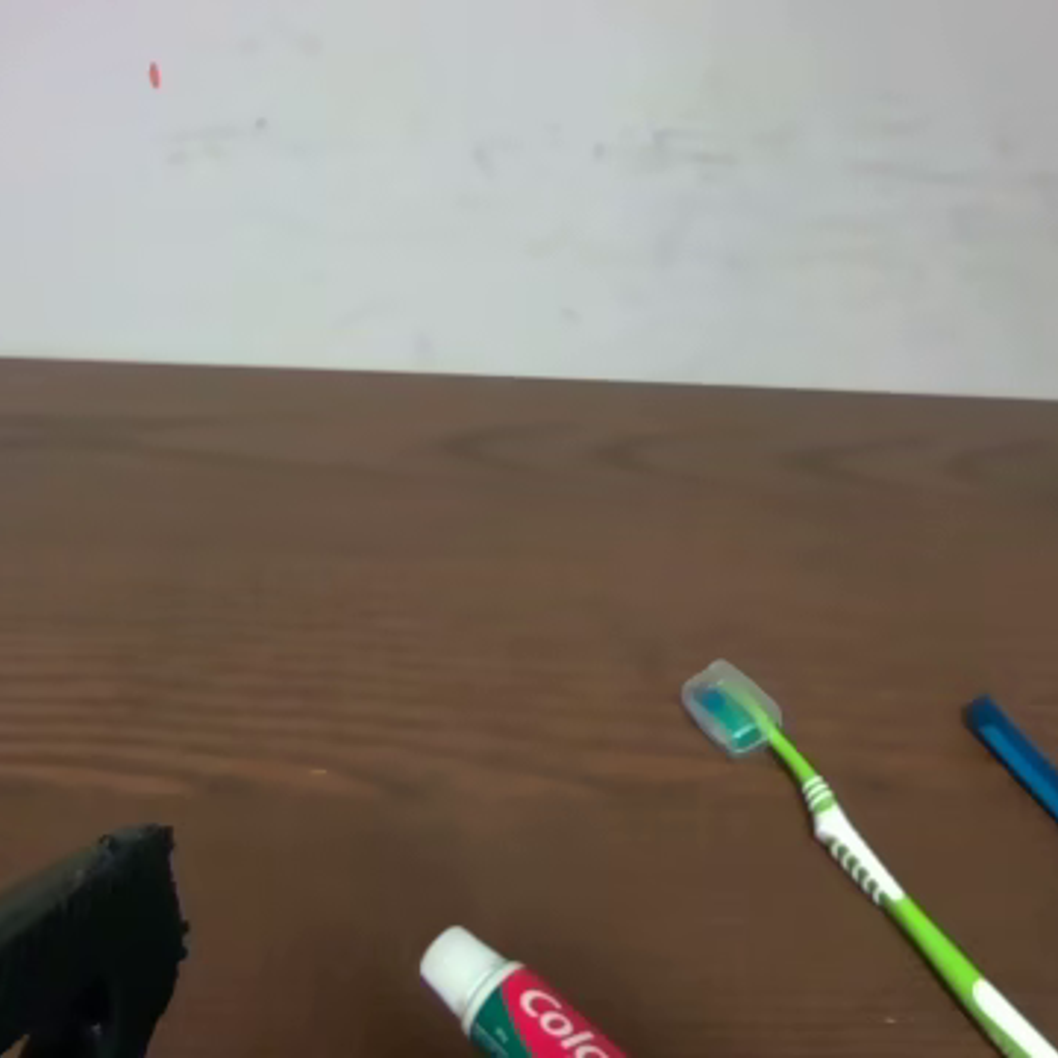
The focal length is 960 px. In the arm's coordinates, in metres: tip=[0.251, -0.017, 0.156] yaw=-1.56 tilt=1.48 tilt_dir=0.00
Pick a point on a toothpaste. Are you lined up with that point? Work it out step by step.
Toothpaste: at (524, 1003)
Spot straight below the gripper: below the picture
Offset right in the picture ≈ -0.007 m
Offset up in the picture ≈ 0.075 m
Picture right, in the arm's axes = (cos(yaw), sin(yaw)) = (cos(-1.56), sin(-1.56)) = (0.011, -1.000)
Picture up, in the arm's axes = (-sin(yaw), cos(yaw)) = (1.000, 0.011)
Move = offset right × picture right + offset up × picture up = -0.007 × (0.011, -1.000) + 0.075 × (1.000, 0.011) = (0.075, 0.008) m
Target = tip + move = (0.251, -0.017) + (0.075, 0.008) = (0.326, -0.009) m
Length of the move = √(0.075² + 0.008²) = 0.075 m
Lined up (within 0.02 m)? 0.075 ≥ 0.02, so no
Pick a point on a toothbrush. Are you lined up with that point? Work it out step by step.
Toothbrush: at (862, 862)
Spot straight below the gripper: below the picture
Offset right in the picture ≈ 0.093 m
Offset up in the picture ≈ 0.137 m
Picture right, in the arm's axes = (cos(yaw), sin(yaw)) = (cos(-1.56), sin(-1.56)) = (0.011, -1.000)
Picture up, in the arm's axes = (-sin(yaw), cos(yaw)) = (1.000, 0.011)
Move = offset right × picture right + offset up × picture up = 0.093 × (0.011, -1.000) + 0.137 × (1.000, 0.011) = (0.138, -0.091) m
Target = tip + move = (0.251, -0.017) + (0.138, -0.091) = (0.389, -0.108) m
Length of the move = √(0.138² + (-0.091)²) = 0.165 m
Lined up (within 0.02 m)? 0.165 ≥ 0.02, so no
